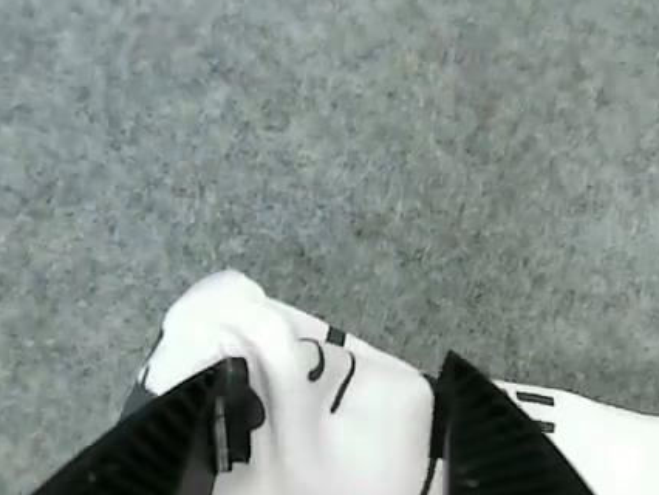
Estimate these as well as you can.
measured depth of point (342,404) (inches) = 5.7
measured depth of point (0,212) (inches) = 5.7
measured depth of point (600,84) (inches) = 8.0
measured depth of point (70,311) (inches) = 5.8
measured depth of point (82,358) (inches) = 5.8
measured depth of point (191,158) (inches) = 6.3
